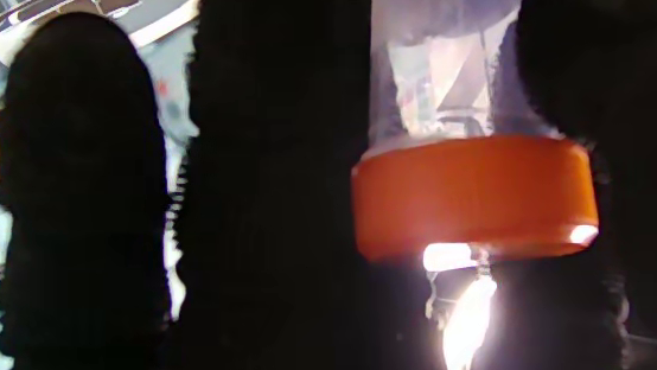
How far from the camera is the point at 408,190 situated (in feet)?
0.29

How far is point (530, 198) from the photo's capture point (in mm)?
85

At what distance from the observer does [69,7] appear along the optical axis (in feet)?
2.30

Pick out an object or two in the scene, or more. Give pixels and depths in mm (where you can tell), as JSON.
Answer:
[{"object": "tube", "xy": [442, 11]}, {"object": "orange cap", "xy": [471, 193], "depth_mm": 86}]

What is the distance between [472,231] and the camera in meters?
0.09
